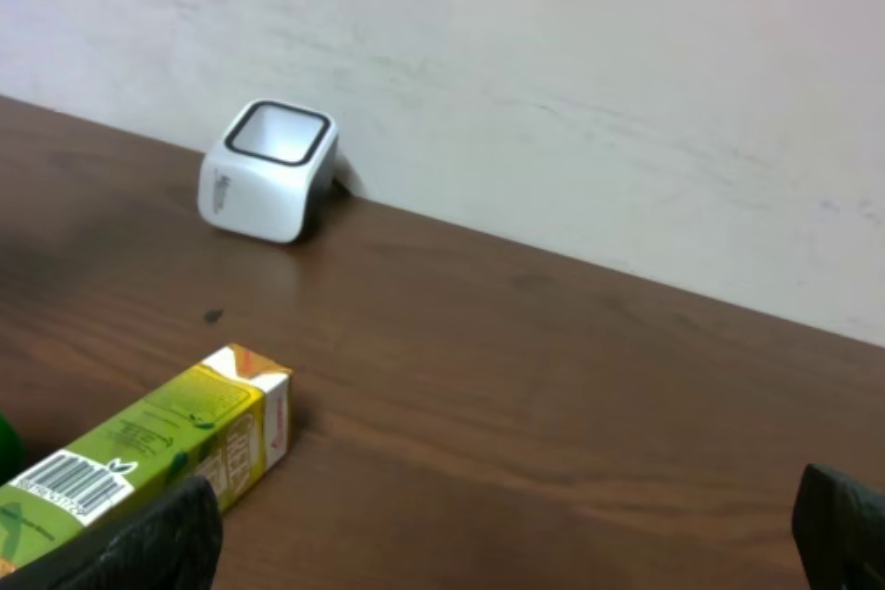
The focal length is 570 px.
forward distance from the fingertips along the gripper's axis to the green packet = 4.6 inches
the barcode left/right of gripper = left
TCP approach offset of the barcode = 3.1 inches
